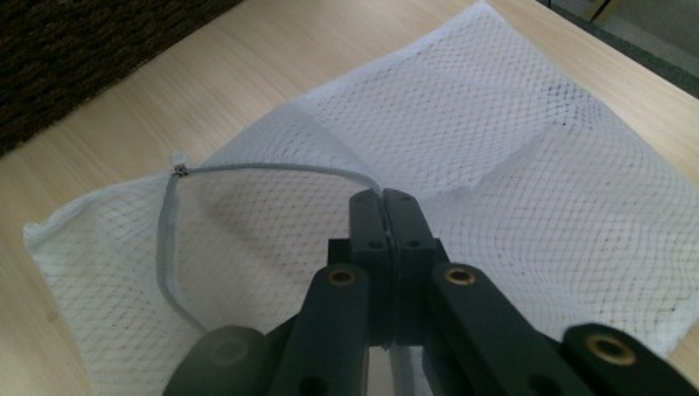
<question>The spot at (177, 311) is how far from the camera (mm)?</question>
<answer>Somewhere near 199 mm.</answer>
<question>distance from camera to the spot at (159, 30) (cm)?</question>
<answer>Close to 28 cm.</answer>
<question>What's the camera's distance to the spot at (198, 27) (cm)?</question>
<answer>Approximately 30 cm.</answer>
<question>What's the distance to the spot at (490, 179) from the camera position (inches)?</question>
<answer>Its depth is about 10 in.</answer>
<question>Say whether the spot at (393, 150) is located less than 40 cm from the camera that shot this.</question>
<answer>yep</answer>
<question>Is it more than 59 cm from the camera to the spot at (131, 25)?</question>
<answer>nope</answer>
